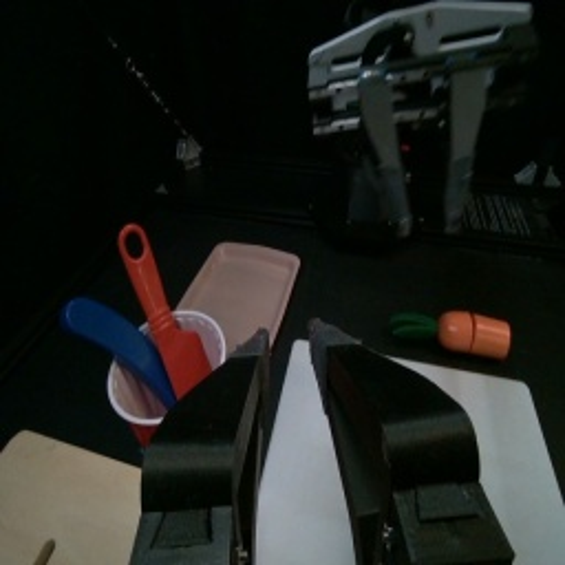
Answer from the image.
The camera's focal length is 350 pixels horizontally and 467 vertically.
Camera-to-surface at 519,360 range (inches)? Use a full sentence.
The distance from the camera to the surface at 519,360 is 15.4 in.
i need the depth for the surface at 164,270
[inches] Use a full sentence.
Looking through the camera, the surface at 164,270 is about 21.6 in away.
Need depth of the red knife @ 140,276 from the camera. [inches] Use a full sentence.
The range from the camera to the red knife @ 140,276 is 11.6 in.
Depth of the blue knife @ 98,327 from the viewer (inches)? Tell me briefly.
The blue knife @ 98,327 is at a depth of 10.6 in.
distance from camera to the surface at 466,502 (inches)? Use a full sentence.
The surface at 466,502 has a depth from the camera of 2.8 in.
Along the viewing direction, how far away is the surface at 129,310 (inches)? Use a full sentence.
The camera sees the surface at 129,310 at a depth of 19.5 in.
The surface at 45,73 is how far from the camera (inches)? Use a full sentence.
The image puts the surface at 45,73 at a depth of 17.7 in.
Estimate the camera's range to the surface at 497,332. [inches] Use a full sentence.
The camera is separated from the surface at 497,332 by 14.8 in.
